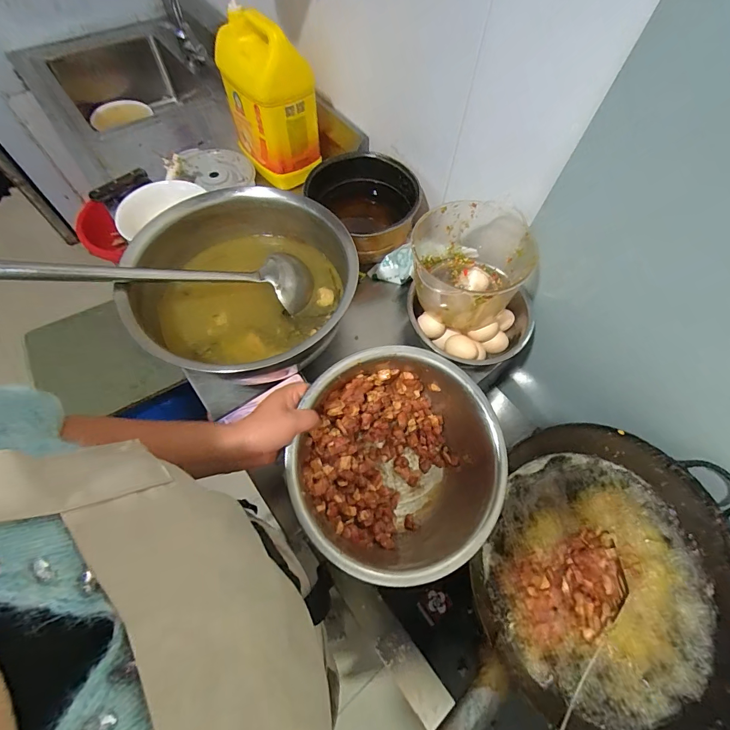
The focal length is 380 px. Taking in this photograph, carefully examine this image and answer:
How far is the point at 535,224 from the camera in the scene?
54.2 centimetres

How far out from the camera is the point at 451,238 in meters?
0.601

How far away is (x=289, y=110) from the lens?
0.712 m

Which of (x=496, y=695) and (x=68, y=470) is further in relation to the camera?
(x=496, y=695)

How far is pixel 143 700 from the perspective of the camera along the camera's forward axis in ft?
0.599

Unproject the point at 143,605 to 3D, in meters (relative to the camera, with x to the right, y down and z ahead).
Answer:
(-0.108, 0.117, 0.201)

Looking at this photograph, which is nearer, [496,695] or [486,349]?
[496,695]

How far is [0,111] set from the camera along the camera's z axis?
3.477ft

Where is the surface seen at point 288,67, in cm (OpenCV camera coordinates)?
(-13.0, -51.0, 62.0)

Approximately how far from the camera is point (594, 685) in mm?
458

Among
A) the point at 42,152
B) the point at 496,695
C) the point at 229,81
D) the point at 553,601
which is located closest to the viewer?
the point at 496,695

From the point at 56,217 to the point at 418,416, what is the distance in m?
1.525

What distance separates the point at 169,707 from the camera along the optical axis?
184 mm

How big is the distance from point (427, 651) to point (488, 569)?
0.197 meters

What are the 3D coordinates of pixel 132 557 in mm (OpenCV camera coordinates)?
(-122, 100, 215)

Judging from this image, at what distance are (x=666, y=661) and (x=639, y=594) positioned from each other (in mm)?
69

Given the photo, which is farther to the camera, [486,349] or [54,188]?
[54,188]

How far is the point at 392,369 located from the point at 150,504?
0.356m

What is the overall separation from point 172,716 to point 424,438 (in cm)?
43.3

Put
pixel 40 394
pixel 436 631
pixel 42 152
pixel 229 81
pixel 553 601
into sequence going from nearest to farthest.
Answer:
pixel 40 394
pixel 553 601
pixel 436 631
pixel 229 81
pixel 42 152

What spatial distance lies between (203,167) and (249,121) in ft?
0.545

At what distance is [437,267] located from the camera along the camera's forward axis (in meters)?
0.637

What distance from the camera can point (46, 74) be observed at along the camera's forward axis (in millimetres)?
1016
